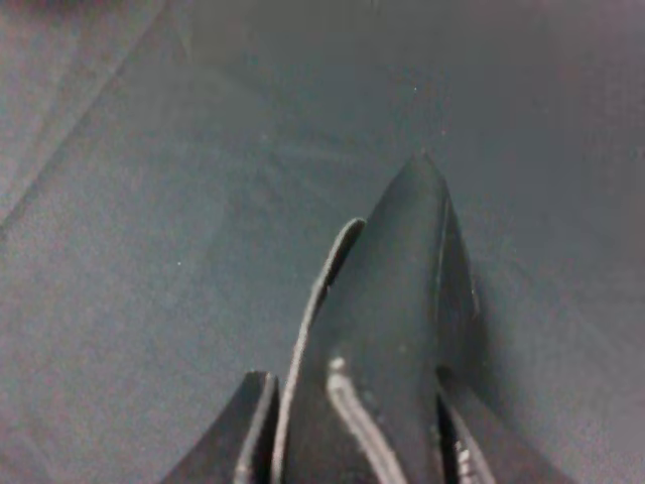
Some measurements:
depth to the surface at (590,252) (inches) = 10.5
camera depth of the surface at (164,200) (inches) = 9.9
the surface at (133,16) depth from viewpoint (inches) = 11.2
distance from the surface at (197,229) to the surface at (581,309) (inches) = 6.4
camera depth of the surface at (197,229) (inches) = 9.8
